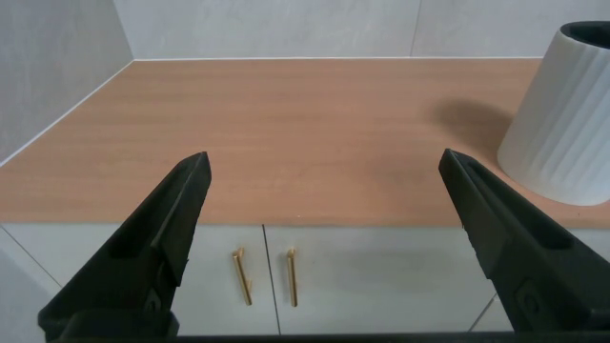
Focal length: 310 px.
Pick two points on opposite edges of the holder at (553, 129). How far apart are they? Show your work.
Actual span ≈ 21.2 cm
Endpoints: (553, 38), (553, 199)
Span in pixels = 199 - 38 = 161 px
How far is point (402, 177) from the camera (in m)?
0.46
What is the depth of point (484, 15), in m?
0.80
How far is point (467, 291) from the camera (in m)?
0.55
